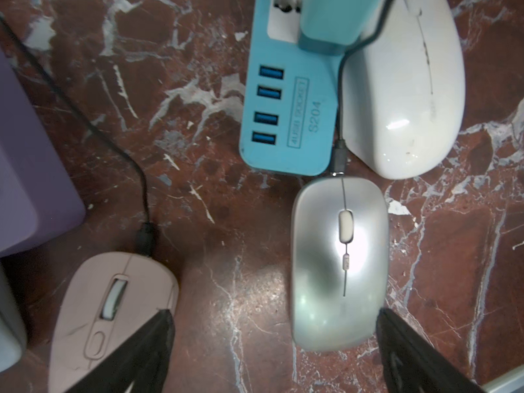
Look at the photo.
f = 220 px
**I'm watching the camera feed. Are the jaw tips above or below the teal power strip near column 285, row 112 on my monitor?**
below

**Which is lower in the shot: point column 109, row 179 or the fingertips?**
the fingertips

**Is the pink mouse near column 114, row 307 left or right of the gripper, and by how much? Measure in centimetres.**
left 8.5

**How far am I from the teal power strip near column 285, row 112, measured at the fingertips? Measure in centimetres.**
9.4

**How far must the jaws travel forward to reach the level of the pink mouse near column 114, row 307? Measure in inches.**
0.7

